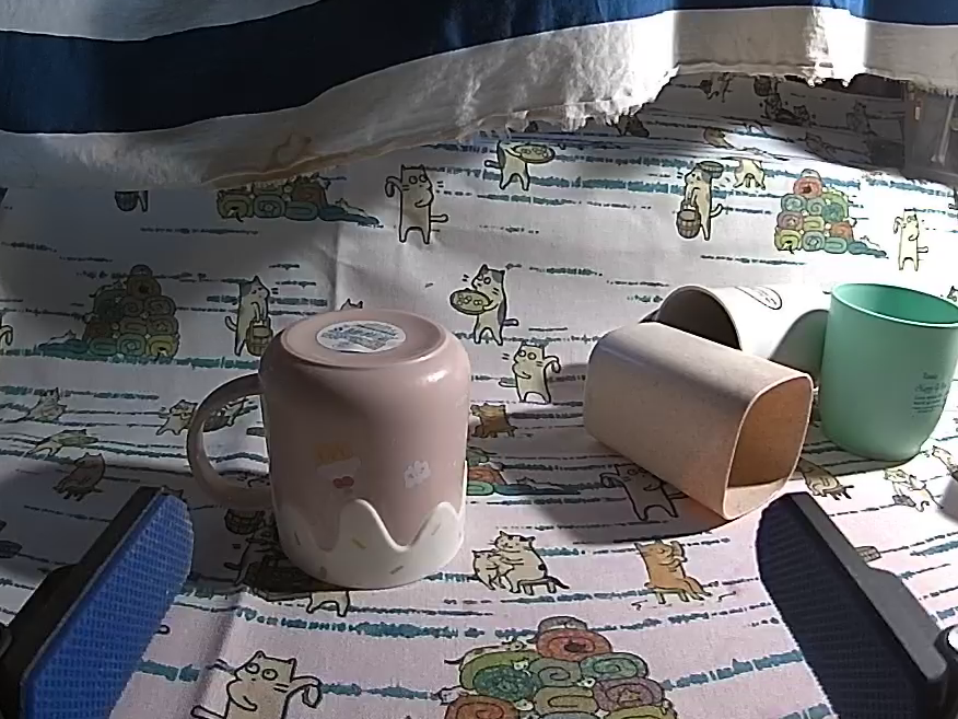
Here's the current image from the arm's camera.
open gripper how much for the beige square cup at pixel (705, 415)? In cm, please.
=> Looks like 7.0 cm.
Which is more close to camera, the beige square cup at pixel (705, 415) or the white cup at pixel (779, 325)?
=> The beige square cup sits closer.
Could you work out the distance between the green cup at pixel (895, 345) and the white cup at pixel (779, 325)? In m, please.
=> It's about 0.075 m.
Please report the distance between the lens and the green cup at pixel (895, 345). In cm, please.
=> Maybe 31.0 cm.
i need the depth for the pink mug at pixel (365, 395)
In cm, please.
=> Roughly 22.3 cm from the viewpoint.
